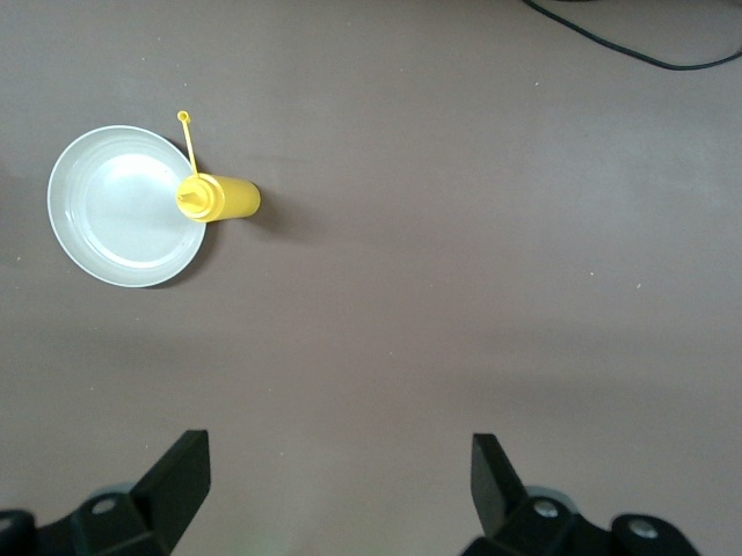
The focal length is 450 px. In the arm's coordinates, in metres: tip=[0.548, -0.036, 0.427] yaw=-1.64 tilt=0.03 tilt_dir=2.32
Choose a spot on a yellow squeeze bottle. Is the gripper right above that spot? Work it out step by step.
Yellow squeeze bottle: pixel (206, 197)
Where the gripper would land: (368, 281)
Gap right in the picture: about -0.148 m
Gap up in the picture: about 0.103 m
Picture right, in the arm's axes = (cos(yaw), sin(yaw)) = (cos(-1.64), sin(-1.64)) = (-0.069, -0.998)
Picture up, in the arm's axes = (-sin(yaw), cos(yaw)) = (0.998, -0.069)
Move = gap right * picture right + gap up * picture up = -0.148 * (-0.069, -0.998) + 0.103 * (0.998, -0.069) = (0.113, 0.141) m
Goal = tip + move = (0.548, -0.036) + (0.113, 0.141) = (0.661, 0.105) m
Length of the move = sqrt(0.113^2 + 0.141^2) = 0.181 m
Lined up (within 0.02 m)? 0.181 >= 0.02, so no
